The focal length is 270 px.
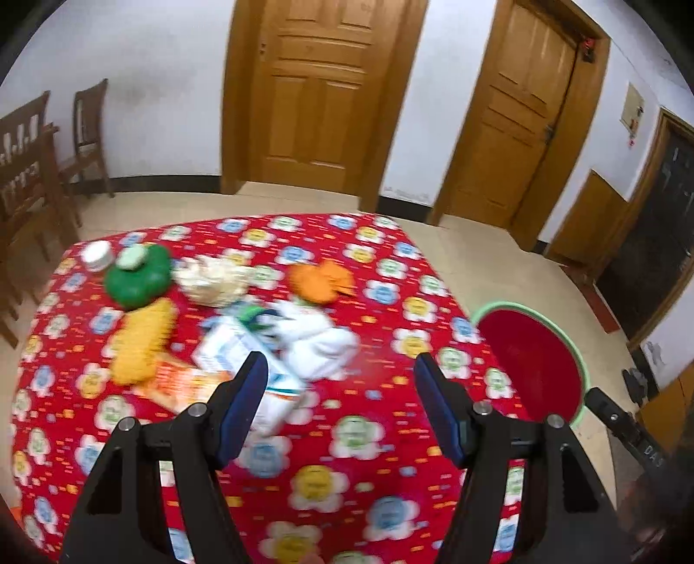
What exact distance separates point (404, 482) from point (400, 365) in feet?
0.354

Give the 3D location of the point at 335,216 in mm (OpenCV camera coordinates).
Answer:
(-14, -110, 406)

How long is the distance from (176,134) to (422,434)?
1.815 m

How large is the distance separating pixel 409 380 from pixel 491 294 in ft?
4.218

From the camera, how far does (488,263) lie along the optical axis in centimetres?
150.2

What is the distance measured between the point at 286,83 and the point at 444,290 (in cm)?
156.7

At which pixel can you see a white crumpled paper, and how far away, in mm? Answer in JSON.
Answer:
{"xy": [318, 343], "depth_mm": 208}

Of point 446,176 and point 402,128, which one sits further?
point 446,176

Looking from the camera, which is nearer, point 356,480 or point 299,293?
point 356,480

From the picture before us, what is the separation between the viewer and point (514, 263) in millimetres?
1587

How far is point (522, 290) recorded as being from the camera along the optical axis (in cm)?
137.9

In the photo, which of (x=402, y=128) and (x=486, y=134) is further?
(x=486, y=134)

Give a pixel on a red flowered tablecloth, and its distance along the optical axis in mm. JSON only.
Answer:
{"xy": [347, 433], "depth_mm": 184}

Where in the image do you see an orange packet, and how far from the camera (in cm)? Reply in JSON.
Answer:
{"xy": [181, 386], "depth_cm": 15.7}

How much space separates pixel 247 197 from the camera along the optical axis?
152.7 centimetres

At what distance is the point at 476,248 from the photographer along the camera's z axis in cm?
159.3

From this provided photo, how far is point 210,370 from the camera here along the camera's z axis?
17.9 cm

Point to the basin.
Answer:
(577, 347)

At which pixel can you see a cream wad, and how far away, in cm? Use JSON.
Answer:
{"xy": [212, 280], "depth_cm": 22.0}

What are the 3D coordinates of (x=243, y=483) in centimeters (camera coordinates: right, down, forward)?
(-7.0, 13.8, 14.0)

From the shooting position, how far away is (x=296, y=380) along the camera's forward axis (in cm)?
17.1

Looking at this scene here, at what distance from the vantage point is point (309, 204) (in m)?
1.553

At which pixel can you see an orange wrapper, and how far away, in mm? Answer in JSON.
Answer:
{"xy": [321, 282], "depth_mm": 265}
